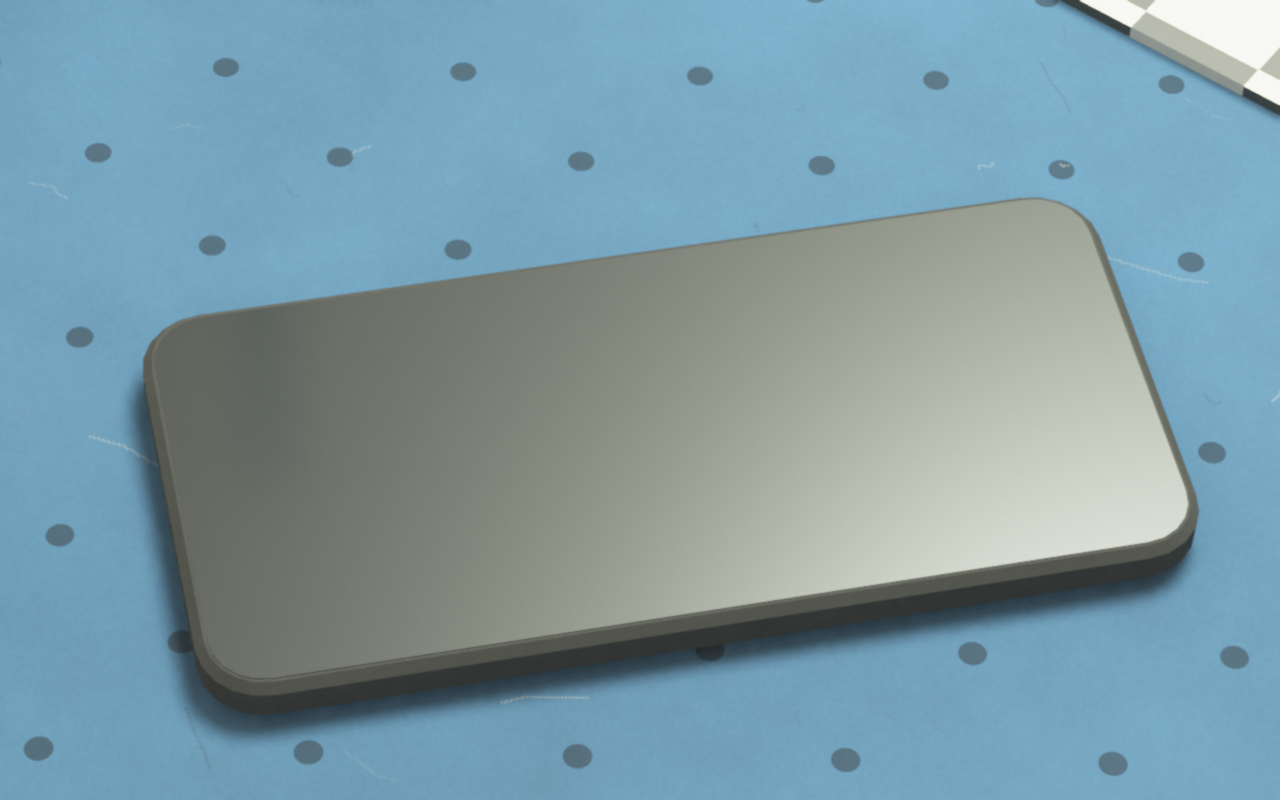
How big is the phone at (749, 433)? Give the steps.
True size ~ 16.1 cm
Opposite edges: (169, 525), (1149, 371)
Size in pixels = sqrt((1149 - 169)**2 + (525 - 371)**2) = 992 px
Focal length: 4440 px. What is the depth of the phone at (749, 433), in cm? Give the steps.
Distance from the camera = focal length * true size / size in pixels = 4440 * 16.1 / 992 = 72.1 cm
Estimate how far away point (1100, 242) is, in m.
0.74
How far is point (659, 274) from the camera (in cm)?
73.4
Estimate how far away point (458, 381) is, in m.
0.72
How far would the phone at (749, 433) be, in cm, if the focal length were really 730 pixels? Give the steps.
Distance from the camera = focal length * true size / size in pixels = 730 * 16.1 / 992 = 11.8 cm
